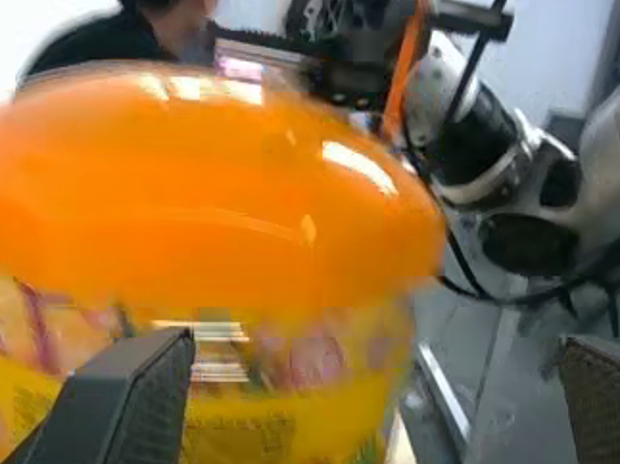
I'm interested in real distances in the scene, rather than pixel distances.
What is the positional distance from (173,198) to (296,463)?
0.064 metres

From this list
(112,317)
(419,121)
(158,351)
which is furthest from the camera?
(419,121)

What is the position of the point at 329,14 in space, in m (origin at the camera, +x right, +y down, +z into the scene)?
(0.008, -0.088, 0.319)

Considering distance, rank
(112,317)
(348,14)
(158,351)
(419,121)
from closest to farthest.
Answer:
(158,351) < (112,317) < (348,14) < (419,121)

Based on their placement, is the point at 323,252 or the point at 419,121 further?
the point at 419,121

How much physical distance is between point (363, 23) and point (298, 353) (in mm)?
192

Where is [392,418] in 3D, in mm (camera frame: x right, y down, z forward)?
(21, 48, 191)

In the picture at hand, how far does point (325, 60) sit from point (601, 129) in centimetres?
19.1

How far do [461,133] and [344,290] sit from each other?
270 millimetres

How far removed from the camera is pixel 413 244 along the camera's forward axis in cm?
16.8

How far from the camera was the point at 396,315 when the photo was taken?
6.96 inches

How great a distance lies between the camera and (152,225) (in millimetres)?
142

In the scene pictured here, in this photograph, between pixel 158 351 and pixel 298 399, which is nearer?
pixel 158 351

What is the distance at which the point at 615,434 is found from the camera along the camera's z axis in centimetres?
8.5

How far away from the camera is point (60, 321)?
14.8 centimetres

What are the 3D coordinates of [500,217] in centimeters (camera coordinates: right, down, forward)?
(11.5, -0.8, 46.1)

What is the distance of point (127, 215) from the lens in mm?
142

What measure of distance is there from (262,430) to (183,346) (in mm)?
56

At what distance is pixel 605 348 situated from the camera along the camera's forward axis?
3.70 inches

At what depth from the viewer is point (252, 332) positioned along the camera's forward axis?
15.2 centimetres

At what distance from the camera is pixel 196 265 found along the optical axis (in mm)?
143

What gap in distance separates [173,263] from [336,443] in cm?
5.9
